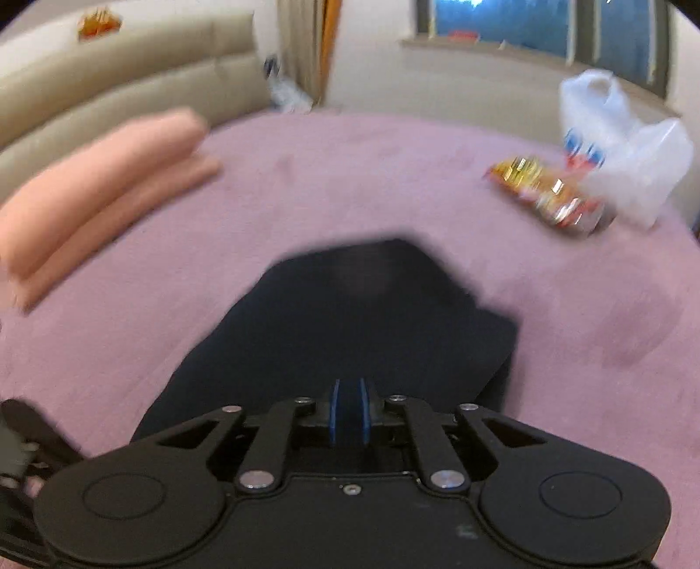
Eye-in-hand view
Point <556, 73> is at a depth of 112.1 centimetres.
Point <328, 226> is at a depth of 50.7 centimetres.
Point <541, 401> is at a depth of 26.3 centimetres.
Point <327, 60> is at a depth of 162.8 centimetres.
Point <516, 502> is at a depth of 4.5 centimetres.
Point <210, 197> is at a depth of 63.0 centimetres.
